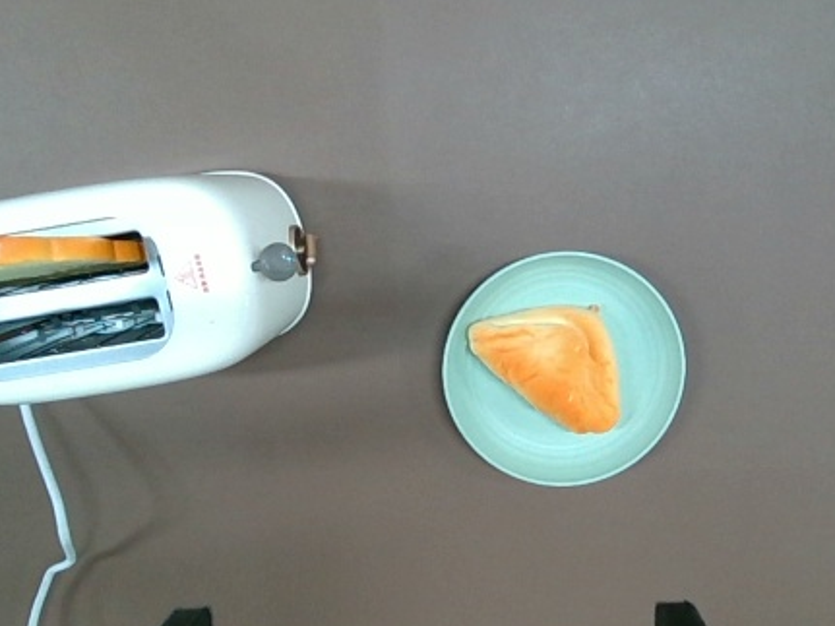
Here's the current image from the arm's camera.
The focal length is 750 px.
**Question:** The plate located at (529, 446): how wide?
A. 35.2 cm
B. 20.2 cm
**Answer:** B.

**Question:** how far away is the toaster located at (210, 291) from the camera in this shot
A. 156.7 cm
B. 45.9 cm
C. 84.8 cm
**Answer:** B.

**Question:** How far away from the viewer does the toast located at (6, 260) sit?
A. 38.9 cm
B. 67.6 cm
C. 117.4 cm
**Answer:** A.

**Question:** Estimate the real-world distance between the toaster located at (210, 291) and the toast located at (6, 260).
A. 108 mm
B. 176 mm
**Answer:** A.

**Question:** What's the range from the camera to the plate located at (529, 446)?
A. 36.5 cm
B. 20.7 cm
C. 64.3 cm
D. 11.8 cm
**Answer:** C.

